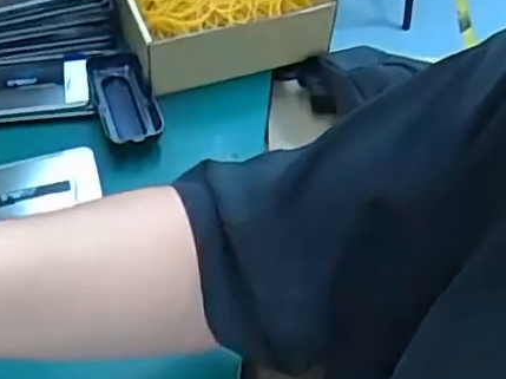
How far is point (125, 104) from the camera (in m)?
0.620
